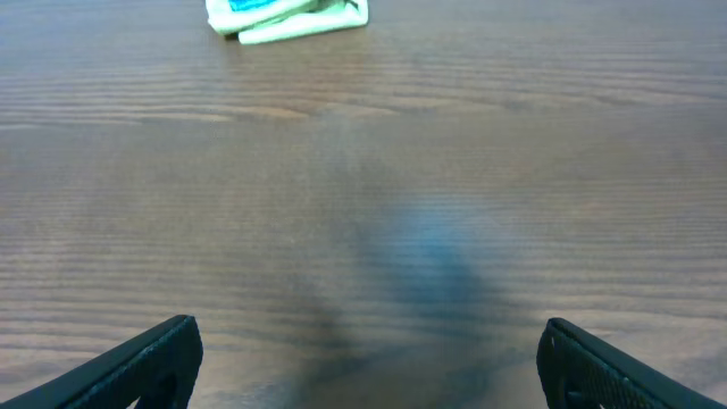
**Question:** Tell me the distance from the camera to the spot at pixel column 699, row 72. Answer in inches.
**Answer:** ~12.8 in

**Question:** The spot at pixel column 599, row 16 vs the spot at pixel column 501, row 114: is the first one farther from the camera?
**Answer:** Yes

**Question:** Are the camera and the spot at pixel column 702, row 284 separated by more than 6 in?
**Answer:** Yes

**Question:** Is the spot at pixel column 687, row 234 at less than 4 in from the camera?
**Answer:** No

**Question:** distance from camera to the spot at pixel column 493, row 200, in inches?
**Answer:** ~9.8 in

**Question:** What distance is the spot at pixel column 426, row 148 from the camera at, in inches?
**Answer:** ~10.9 in

